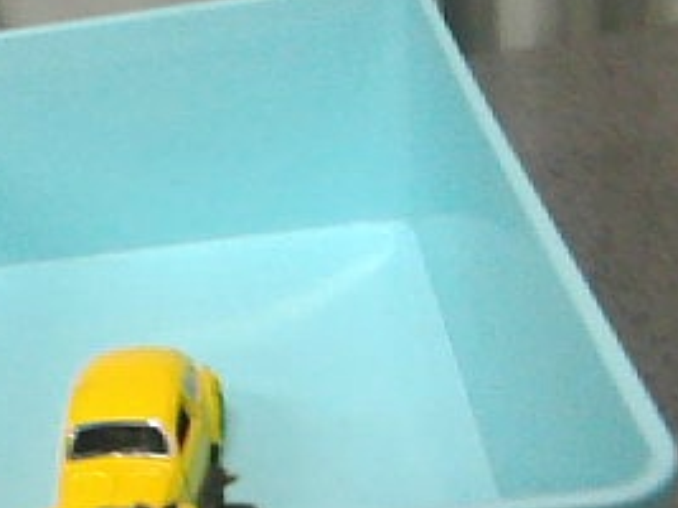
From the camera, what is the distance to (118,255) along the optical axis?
52.3 cm

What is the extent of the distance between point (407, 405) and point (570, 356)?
0.147 meters

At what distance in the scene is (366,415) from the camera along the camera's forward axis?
40.9 cm

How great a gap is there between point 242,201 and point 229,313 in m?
0.063

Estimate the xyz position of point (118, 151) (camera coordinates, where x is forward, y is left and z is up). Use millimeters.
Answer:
(502, 90, 42)

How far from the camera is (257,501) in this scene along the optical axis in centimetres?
37.6

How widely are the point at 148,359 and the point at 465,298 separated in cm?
10.3

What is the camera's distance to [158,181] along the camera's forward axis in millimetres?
510

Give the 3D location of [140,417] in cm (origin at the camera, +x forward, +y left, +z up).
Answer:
(34.8, 5.6, -4.6)

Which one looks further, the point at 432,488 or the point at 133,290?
the point at 133,290

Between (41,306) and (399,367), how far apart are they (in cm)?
15.4

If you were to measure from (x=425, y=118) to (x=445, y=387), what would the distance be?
10.0cm

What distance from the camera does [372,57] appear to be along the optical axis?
0.493 m

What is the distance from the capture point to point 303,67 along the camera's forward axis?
49.3cm

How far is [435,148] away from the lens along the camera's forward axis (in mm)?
436

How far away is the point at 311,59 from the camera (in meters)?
0.491

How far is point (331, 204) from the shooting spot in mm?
521

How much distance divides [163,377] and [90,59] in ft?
0.560

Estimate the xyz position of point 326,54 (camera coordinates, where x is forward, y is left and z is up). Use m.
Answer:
(0.491, 0.005, 0.077)

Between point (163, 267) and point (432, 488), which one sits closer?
point (432, 488)
